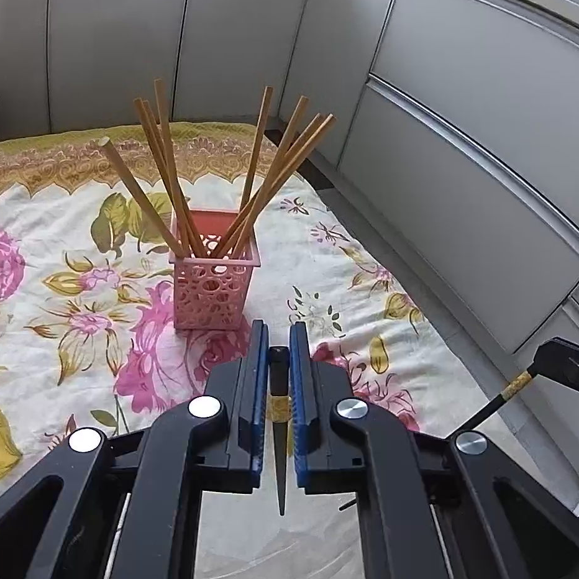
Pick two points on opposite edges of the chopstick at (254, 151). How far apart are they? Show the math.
Real span ≈ 12.0 cm
Edge pixels: (243, 205), (269, 86)
Span in pixels = √((269 − 243)² + (205 − 86)²) = 122 px
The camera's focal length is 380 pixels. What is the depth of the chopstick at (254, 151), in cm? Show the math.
Depth = focal length × real span / span in pixels = 380 × 12.0 / 122 = 37.4 cm
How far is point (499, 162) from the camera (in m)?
0.687
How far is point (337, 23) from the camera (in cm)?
100.6
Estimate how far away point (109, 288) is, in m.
0.387
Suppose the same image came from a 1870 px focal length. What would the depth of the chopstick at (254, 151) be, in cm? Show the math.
Depth = focal length × real span / span in pixels = 1870 × 12.0 / 122 = 183.9 cm
